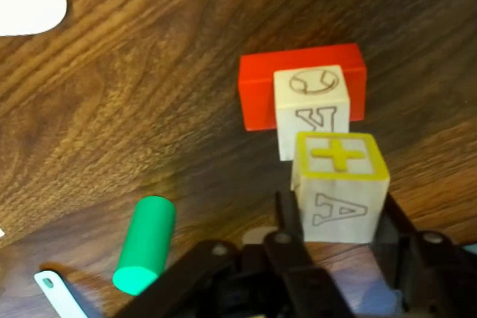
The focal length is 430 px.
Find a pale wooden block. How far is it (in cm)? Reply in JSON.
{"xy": [311, 93], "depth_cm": 17.8}
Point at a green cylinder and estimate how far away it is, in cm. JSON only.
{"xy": [141, 263], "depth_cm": 24.9}
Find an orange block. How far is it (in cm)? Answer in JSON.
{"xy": [261, 64], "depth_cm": 21.1}
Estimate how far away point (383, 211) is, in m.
0.149
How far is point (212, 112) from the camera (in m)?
0.247
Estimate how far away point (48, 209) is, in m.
0.303
